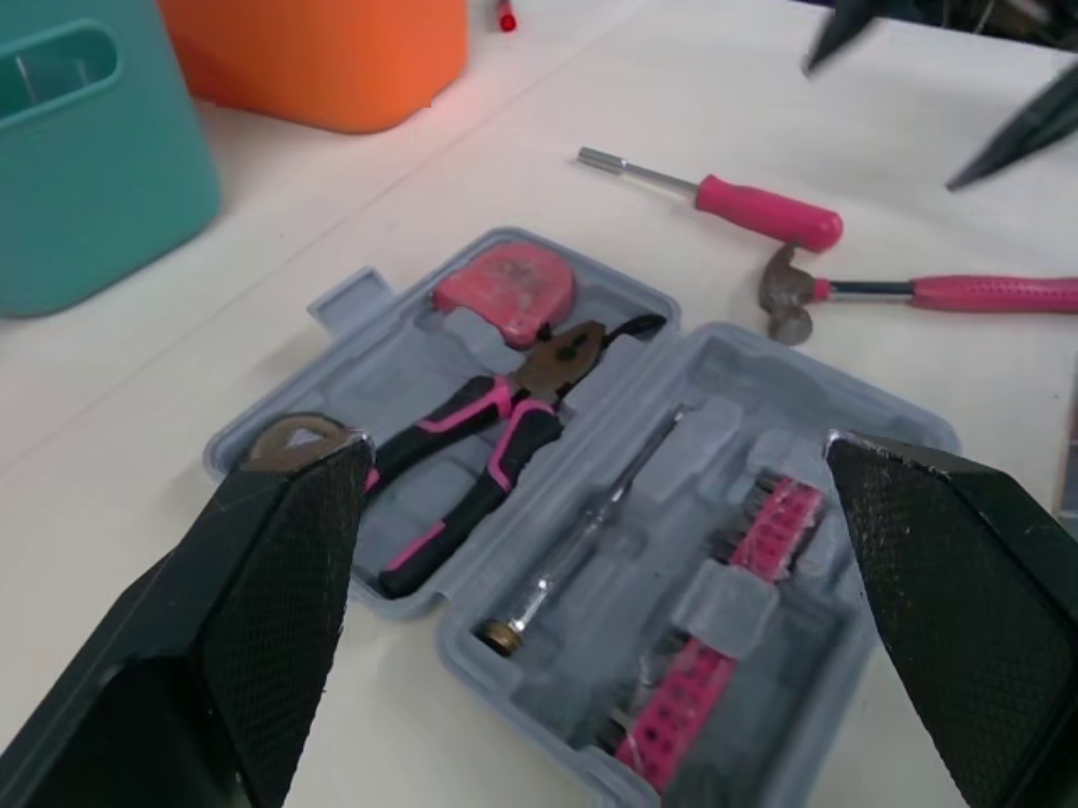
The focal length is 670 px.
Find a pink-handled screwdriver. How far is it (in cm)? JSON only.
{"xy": [805, 226], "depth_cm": 37.1}
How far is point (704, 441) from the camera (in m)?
0.271
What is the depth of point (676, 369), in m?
0.294
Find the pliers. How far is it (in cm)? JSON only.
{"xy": [526, 396], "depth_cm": 28.8}
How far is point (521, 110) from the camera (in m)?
0.486
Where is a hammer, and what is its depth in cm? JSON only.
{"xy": [787, 287], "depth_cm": 34.2}
